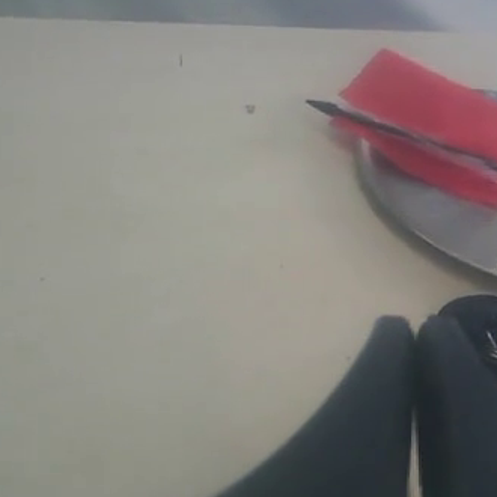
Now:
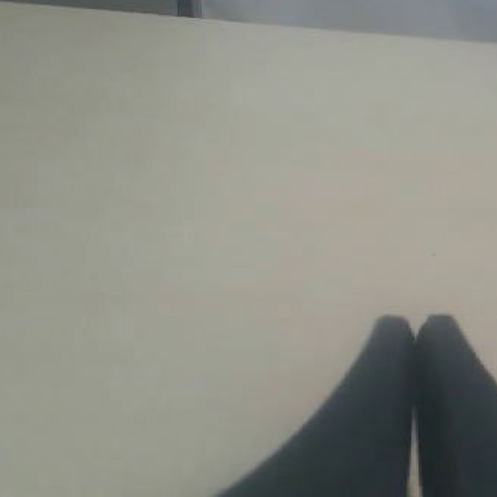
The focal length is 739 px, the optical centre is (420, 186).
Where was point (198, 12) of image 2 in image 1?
out of view
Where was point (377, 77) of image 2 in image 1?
out of view
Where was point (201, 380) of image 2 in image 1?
out of view
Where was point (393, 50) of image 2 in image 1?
out of view
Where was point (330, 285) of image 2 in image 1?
out of view
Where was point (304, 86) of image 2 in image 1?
out of view
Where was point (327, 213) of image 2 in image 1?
out of view
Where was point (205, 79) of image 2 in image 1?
out of view
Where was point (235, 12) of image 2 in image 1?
out of view
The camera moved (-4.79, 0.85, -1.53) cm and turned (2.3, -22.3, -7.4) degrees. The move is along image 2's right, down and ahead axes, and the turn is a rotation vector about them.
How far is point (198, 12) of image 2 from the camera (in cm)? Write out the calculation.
Match in image 1: out of view, so can't triangulate
Depth by eye ~ 103.4 cm
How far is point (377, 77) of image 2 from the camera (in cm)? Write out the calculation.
Match in image 1: out of view, so can't triangulate
Depth by eye ~ 61.8 cm
